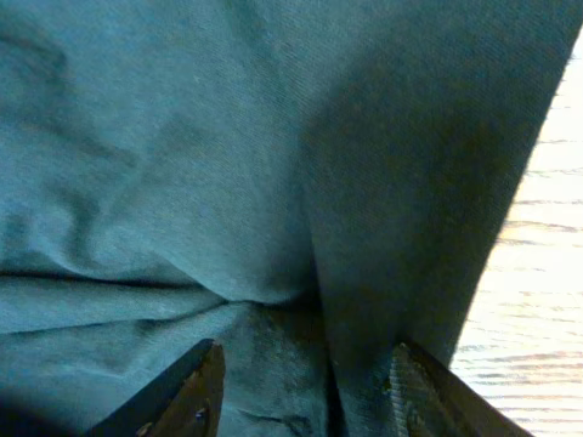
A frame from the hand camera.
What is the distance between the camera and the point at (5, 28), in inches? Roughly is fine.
approx. 5 in
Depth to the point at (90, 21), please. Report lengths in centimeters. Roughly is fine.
approx. 13 cm
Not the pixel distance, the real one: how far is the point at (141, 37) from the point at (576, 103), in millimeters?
approx. 133 mm
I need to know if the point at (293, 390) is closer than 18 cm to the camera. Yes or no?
yes
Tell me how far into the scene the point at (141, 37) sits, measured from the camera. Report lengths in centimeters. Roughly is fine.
approx. 13 cm
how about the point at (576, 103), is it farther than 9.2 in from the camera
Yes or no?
no
